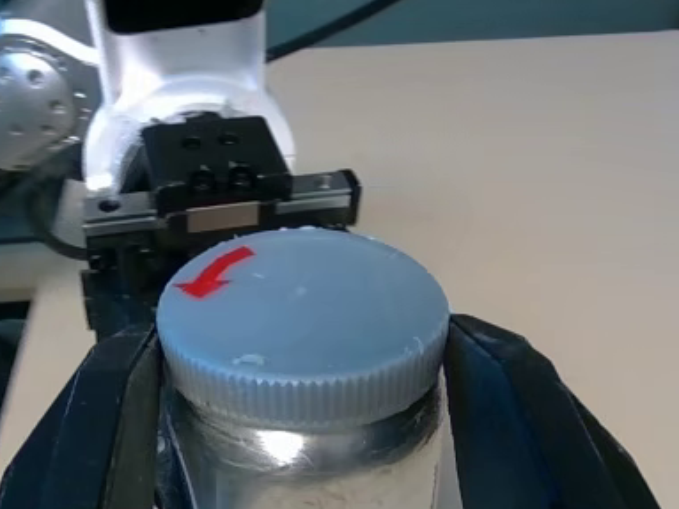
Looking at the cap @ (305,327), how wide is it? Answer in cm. 4.8 centimeters
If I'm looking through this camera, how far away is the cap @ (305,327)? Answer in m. 0.117 meters
